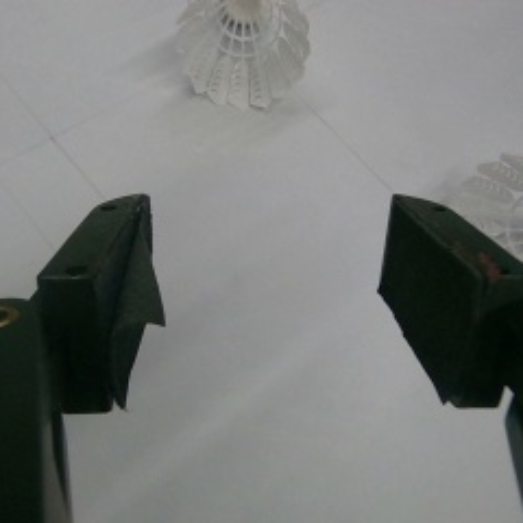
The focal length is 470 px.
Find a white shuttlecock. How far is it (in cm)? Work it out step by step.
Location: (245, 46)
Endpoints: (184, 54), (308, 54)
Apparent size = 308 - 184 = 124 px
Real size ~ 6.2 cm
Depth = focal length * real size / apparent size = 470 * 6.2 / 124 = 23.5 cm
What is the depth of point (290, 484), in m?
0.181
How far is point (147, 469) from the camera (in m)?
0.173
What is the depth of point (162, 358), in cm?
19.0
